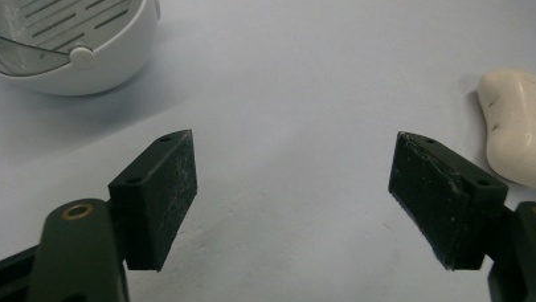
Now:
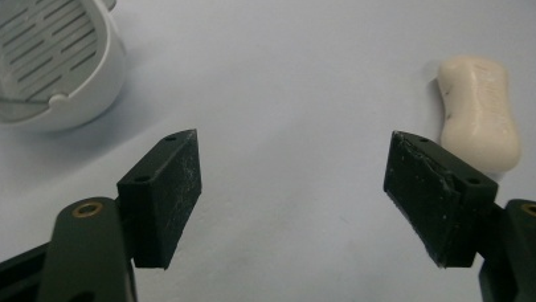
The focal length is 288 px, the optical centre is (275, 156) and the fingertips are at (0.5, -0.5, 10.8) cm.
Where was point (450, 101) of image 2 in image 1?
[496, 111]
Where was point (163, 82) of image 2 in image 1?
[190, 62]
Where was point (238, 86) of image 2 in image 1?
[270, 77]
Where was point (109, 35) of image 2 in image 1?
out of view
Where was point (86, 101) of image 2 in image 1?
[111, 62]
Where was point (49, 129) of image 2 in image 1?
[61, 92]
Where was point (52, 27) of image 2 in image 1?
out of view
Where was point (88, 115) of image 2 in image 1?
[108, 82]
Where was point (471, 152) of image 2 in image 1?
[525, 165]
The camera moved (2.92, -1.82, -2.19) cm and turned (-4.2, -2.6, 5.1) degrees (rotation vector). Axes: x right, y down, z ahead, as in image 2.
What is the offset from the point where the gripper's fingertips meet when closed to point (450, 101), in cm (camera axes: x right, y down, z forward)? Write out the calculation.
In image 1: (496, 111)
Lens distortion: small
Without the rotation = (496, 111) rotated by (4.2, 2.6, -5.1) degrees = (515, 66)
Parallax in x = 515 - 450 = 65 px
Pixels from centre = 515 - 275 = 240 px
Depth = (focal length * move right - pixels from centre * move ahead) / parallax = (288 * 2.92 - 240 * (-2.19)) / 65 = (840.96 - (-525.6)) / 65 = 1366.56 / 65 = 21.0 cm
Right of the camera ~ 12.9 cm
Down from the camera ~ -4.1 cm
From the fingertips = (right, down, depth) - fingertips = (12.9, -4.1, 21.0) - (0.5, -0.5, 10.8) = (12.4, -3.6, 10.2) cm
Would closing now pinch that exact spot? no
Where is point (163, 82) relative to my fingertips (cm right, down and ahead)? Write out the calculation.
In image 1: (190, 62)
Lens distortion: small
Without the rotation = (190, 62) rotated by (4.2, 2.6, -5.1) degrees = (193, 47)
Parallax in y = 47 - 82 = -35 px
Pixels from centre = 47 - 156 = -109 px
Depth = (focal length * move down - pixels from centre * move ahead) / parallax = (288 * (-1.82) - (-109) * (-2.19)) / (-35) = (-524.16 - 238.71) / (-35) = -762.87 / (-35) = 21.8 cm
Right of the camera = (x - centre x) * depth / focal length = (163 - 275) * 21.8 / 288 = -8.5 cm
Down from the camera = (y - centre y) * depth / focal length = (82 - 156) * 21.8 / 288 = -5.6 cm
From the fingertips = (right, down, depth) - fingertips = (-8.5, -5.6, 21.8) - (0.5, -0.5, 10.8) = (-9.0, -5.1, 11.0) cm
Would closing now pinch that exact spot? no
